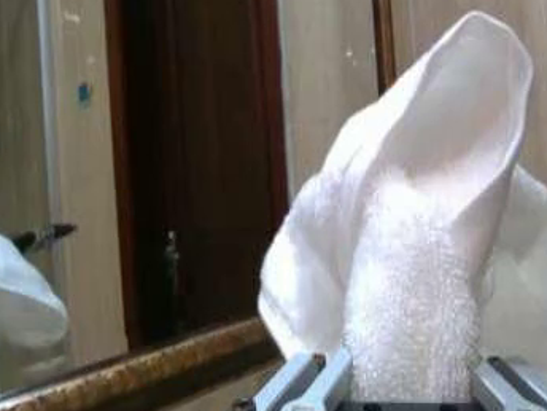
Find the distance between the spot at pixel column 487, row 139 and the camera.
20.5 centimetres
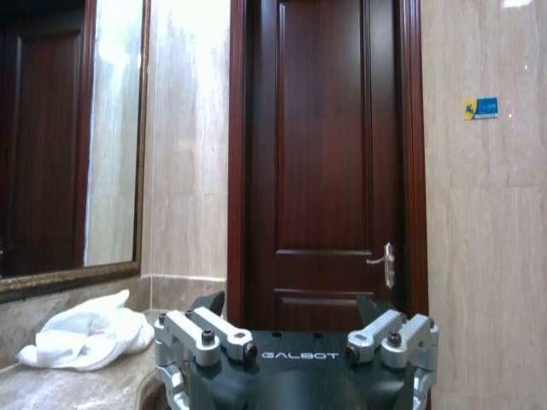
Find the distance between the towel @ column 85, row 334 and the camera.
75.7 centimetres
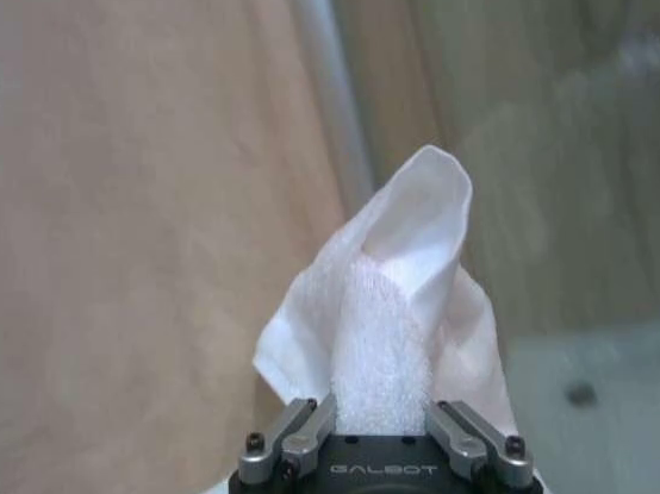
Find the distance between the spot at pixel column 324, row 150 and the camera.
42.4 centimetres
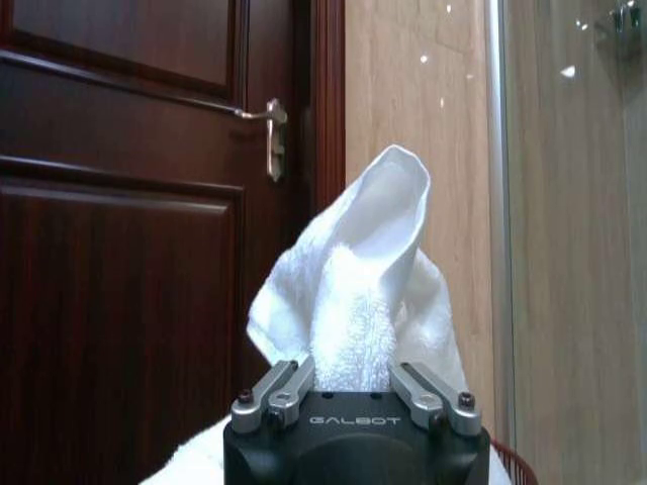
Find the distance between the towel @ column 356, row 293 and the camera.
19.2 centimetres
